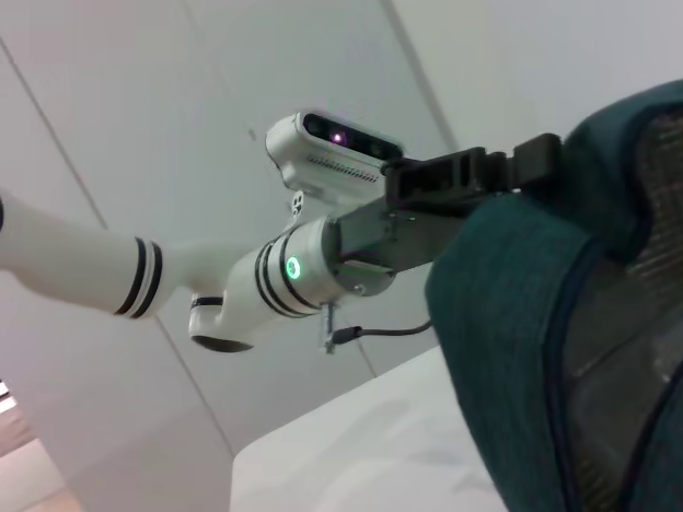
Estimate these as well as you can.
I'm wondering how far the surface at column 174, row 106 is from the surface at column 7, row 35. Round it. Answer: 0.37 m.
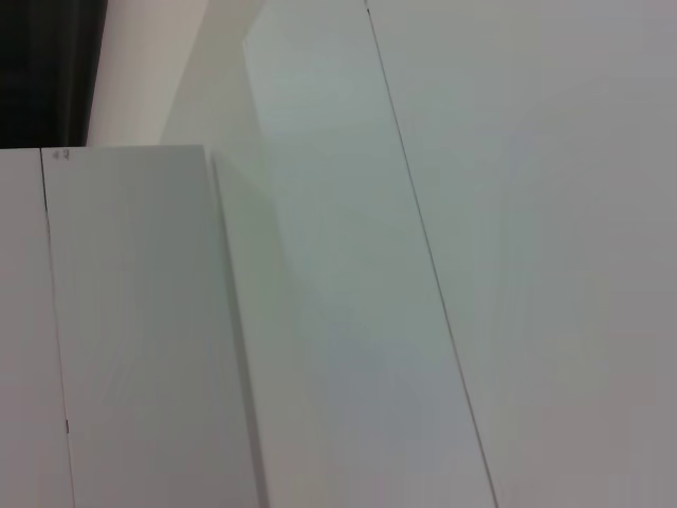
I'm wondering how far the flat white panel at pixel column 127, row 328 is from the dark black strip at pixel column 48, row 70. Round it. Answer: 3.32 m.
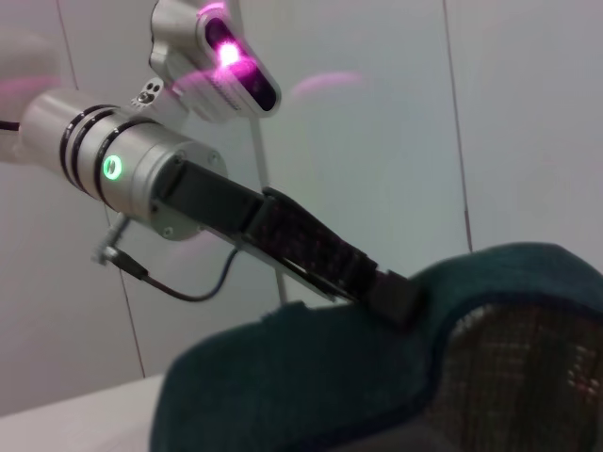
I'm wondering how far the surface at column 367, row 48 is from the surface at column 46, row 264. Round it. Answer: 1.03 m.
